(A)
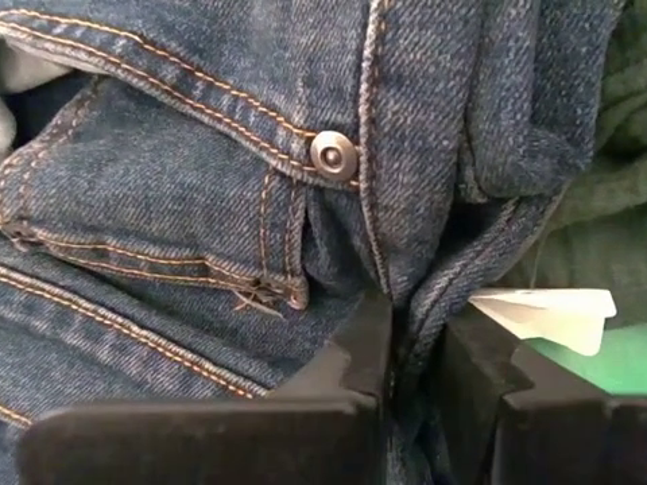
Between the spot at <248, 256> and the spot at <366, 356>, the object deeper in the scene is the spot at <248, 256>.
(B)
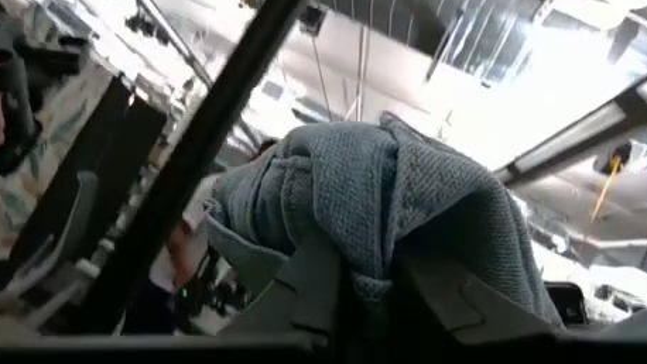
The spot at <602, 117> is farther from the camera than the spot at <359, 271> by 1709 millimetres.
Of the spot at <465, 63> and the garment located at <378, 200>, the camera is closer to the garment located at <378, 200>.
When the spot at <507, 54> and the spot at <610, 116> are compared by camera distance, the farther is the spot at <507, 54>.
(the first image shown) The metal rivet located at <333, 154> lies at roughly 86 millimetres from the camera.
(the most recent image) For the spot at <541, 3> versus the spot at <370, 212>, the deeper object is the spot at <541, 3>.
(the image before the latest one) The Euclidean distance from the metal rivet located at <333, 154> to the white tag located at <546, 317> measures 62 millimetres.
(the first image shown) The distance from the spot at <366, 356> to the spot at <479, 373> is 18 millimetres.
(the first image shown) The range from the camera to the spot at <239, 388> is 119 millimetres.
